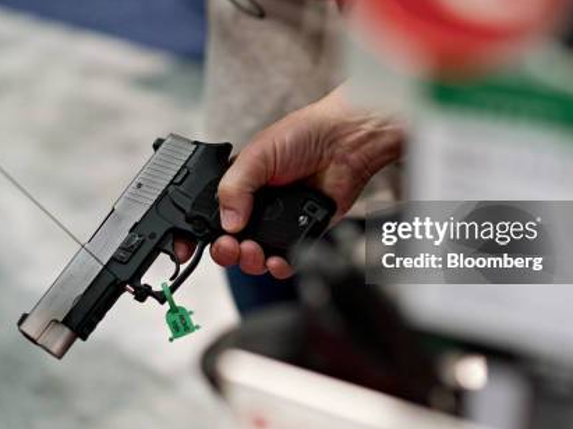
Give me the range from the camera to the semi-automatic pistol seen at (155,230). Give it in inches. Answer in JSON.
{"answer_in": 46.5}

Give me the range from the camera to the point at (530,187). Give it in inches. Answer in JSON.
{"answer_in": 37.5}

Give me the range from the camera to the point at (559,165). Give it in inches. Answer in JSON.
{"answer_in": 37.0}

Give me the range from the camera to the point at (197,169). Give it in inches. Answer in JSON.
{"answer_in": 46.4}

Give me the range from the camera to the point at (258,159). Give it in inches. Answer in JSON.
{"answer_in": 45.7}

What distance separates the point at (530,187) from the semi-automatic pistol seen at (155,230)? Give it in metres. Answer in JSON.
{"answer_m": 0.313}

